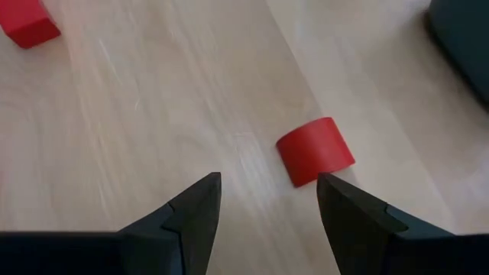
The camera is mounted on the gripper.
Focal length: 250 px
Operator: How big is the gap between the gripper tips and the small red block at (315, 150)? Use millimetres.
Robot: ~36mm.
